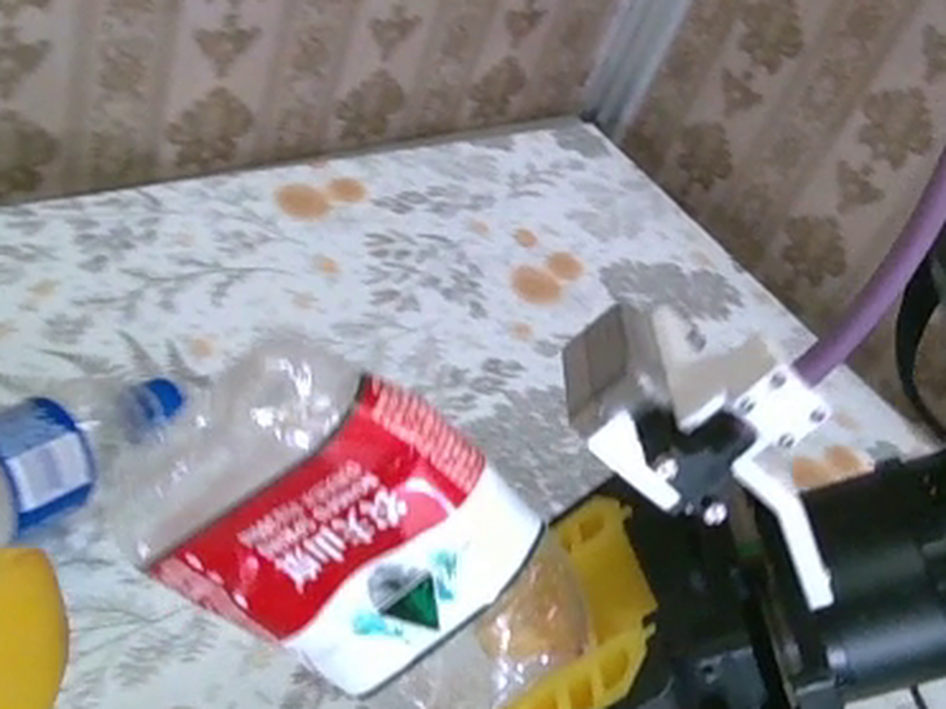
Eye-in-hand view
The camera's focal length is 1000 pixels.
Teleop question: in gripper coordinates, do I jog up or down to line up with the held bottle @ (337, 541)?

It's down.

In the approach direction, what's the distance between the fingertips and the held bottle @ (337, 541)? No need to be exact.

Looks like 11 cm.

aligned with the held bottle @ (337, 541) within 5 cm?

No

